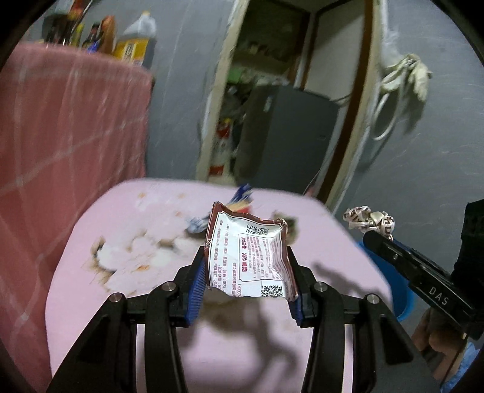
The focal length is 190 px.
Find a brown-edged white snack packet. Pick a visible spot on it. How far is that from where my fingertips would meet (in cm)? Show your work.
Where the fingertips would meet: at (242, 252), depth ≈ 13.1 cm
Brown-edged white snack packet: at (246, 248), depth ≈ 10.7 cm
Ahead = object depth - fingertip depth = 10.7 - 13.1 = -2.4 cm
Right of the fingertips ≈ 0.2 cm
Down from the fingertips ≈ -0.8 cm
Total distance = sqrt(ahead^2 + right^2 + down^2) = sqrt((-2.4)^2 + 0.2^2 + (-0.8)^2) = 2.5 cm
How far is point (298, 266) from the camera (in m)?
0.094
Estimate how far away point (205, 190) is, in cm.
34.7
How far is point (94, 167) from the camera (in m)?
0.251
